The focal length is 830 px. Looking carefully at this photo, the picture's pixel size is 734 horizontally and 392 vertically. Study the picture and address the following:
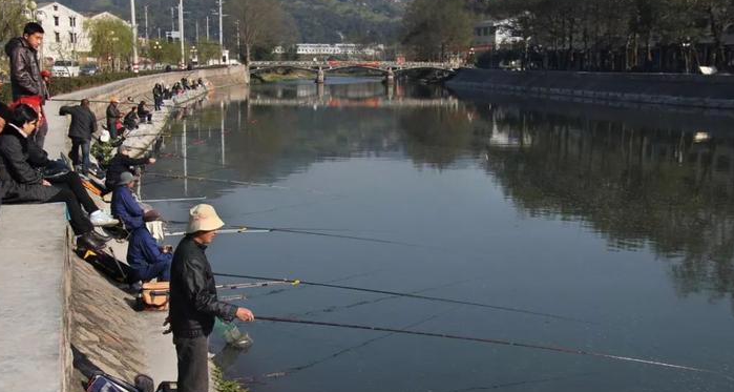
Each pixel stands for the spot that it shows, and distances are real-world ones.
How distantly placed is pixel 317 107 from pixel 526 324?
1834 inches

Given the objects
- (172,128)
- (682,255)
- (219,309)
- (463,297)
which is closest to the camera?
(219,309)

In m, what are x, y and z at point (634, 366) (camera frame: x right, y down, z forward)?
(2.95, 1.87, 9.19)

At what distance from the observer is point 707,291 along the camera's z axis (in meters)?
12.2

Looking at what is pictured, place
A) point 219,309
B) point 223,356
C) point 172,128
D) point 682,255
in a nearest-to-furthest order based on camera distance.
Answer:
point 219,309 → point 223,356 → point 682,255 → point 172,128

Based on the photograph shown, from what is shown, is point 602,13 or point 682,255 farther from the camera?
point 602,13

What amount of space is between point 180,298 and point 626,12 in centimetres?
6653

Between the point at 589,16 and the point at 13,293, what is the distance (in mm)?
74473

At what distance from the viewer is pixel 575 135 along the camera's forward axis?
36590mm

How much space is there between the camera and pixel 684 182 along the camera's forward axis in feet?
74.1

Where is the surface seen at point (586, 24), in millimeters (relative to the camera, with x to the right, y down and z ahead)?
(20696, -16143, 78618)

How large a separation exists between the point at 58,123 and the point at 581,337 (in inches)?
550

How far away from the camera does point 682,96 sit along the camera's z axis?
178 ft

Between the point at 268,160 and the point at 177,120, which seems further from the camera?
the point at 177,120

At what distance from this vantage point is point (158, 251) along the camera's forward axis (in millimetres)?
9899

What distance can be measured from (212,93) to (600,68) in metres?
36.2

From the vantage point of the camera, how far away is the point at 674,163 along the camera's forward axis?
88.1ft

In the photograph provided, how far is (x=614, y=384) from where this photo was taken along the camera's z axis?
8728 mm

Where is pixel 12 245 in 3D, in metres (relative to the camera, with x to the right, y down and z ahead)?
(-2.89, 0.40, 6.77)

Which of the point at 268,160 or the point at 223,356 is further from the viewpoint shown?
the point at 268,160

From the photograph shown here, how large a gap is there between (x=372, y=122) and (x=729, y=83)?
23.7 meters

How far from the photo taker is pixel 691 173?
80.1ft

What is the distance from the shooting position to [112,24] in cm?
6867
